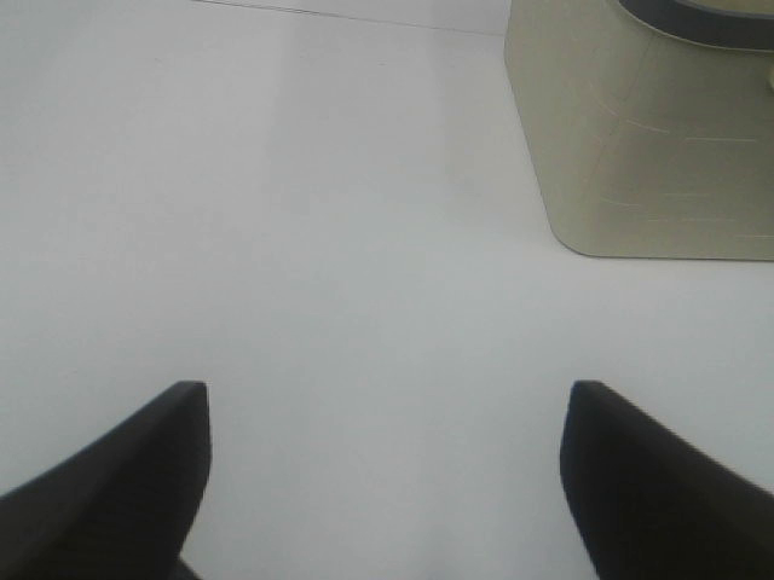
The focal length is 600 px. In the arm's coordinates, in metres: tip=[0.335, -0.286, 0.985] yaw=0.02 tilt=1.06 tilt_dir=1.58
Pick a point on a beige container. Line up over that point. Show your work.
Beige container: at (641, 144)
Spot straight below the gripper: below the picture
Gap right in the picture ≈ 0.165 m
Gap up in the picture ≈ 0.246 m
Picture right, in the arm's axes = (cos(yaw), sin(yaw)) = (cos(0.02), sin(0.02)) = (1.000, 0.020)
Picture up, in the arm's axes = (-sin(yaw), cos(yaw)) = (-0.020, 1.000)
Move = gap right × picture right + gap up × picture up = 0.165 × (1.000, 0.020) + 0.246 × (-0.020, 1.000) = (0.160, 0.249) m
Goal = tip + move = (0.335, -0.286) + (0.160, 0.249) = (0.495, -0.037) m
Distance to move = √(0.160² + 0.249²) = 0.296 m
Already lined up (within 0.02 m)? 0.296 ≥ 0.02, so no
